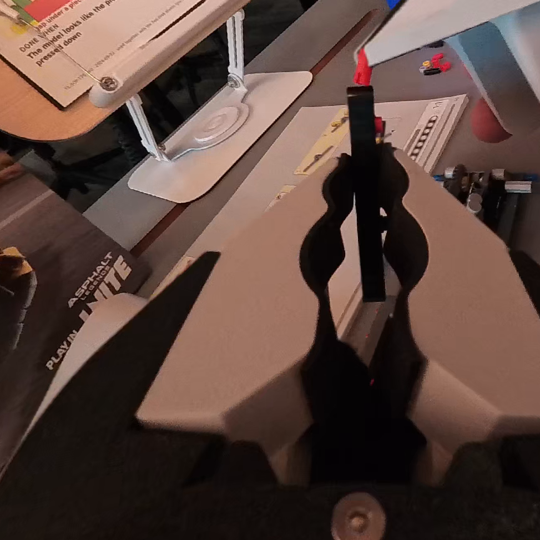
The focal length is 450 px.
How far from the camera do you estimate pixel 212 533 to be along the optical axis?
5.5 cm

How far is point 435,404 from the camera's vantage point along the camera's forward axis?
0.223 ft

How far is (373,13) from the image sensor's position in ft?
1.814

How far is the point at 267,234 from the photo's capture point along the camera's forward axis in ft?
0.339

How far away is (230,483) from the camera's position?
6.3 centimetres

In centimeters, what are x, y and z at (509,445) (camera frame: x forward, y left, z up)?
(6.0, -3.3, -2.4)

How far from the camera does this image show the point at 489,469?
0.057 meters

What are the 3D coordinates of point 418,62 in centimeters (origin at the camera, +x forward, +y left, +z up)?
(41.8, -15.3, 21.5)

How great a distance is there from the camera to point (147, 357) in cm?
8.1

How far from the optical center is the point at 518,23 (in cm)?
10.4

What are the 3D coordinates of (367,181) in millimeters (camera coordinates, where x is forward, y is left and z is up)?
(133, -31, 28)

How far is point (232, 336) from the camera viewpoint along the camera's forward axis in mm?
82
